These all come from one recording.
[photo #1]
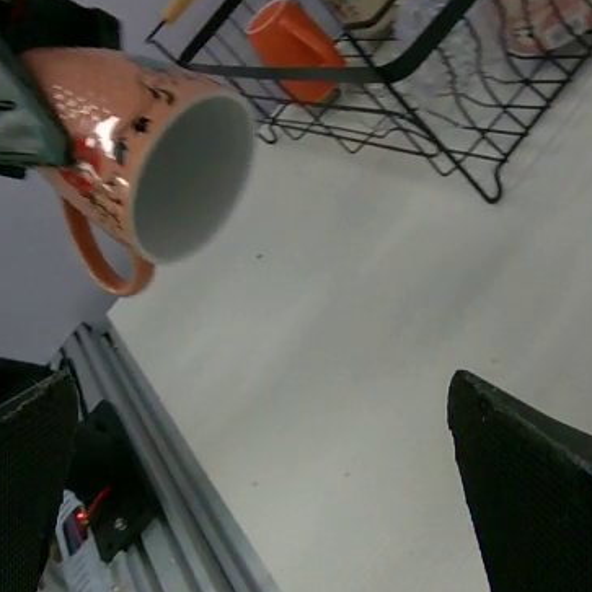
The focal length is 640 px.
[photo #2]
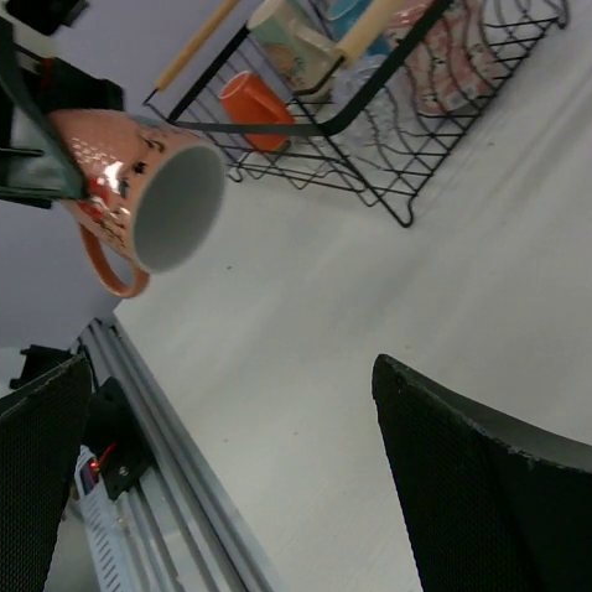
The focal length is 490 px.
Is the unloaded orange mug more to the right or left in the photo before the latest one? left
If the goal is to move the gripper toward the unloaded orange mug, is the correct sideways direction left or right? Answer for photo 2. left
